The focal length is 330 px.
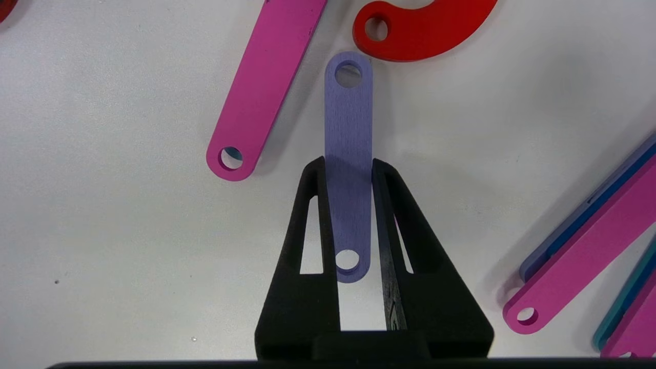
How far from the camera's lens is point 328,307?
0.236ft

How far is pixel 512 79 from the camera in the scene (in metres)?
0.134

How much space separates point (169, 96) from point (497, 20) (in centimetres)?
13.4

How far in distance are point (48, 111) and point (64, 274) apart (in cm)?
7.5

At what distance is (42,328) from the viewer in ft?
0.527

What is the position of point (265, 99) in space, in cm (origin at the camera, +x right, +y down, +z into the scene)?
(-2.3, -3.2, 12.7)

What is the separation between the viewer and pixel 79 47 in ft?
0.424

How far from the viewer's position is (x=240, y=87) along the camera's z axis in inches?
4.95

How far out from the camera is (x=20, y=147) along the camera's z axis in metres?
0.139

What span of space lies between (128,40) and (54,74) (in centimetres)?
3.4

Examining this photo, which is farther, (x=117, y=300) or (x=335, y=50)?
(x=117, y=300)

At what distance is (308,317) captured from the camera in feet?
0.229

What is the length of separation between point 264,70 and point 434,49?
0.065 meters

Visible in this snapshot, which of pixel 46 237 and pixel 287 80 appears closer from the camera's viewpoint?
pixel 287 80

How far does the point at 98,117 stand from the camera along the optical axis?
0.446ft

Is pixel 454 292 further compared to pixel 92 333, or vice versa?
pixel 92 333

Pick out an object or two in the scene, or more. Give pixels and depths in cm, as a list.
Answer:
- lilac bar (348, 133): 11.8 cm
- pink bar (267, 87): 12.6 cm

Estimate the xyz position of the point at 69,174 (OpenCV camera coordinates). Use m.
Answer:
(-0.110, -0.003, 0.142)
